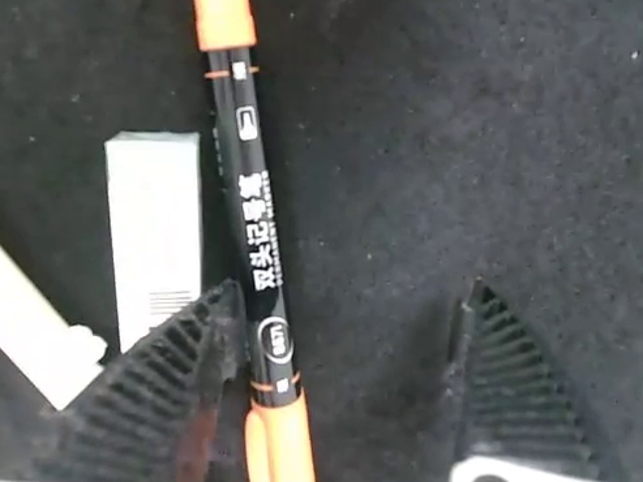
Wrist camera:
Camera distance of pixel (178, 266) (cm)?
~12.4 cm
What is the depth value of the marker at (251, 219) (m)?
~0.124 m
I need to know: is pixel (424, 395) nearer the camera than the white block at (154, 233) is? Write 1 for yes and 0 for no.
0
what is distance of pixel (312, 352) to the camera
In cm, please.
~14.2 cm
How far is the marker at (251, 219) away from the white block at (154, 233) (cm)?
~2.0 cm
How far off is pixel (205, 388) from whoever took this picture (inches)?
~4.2 in
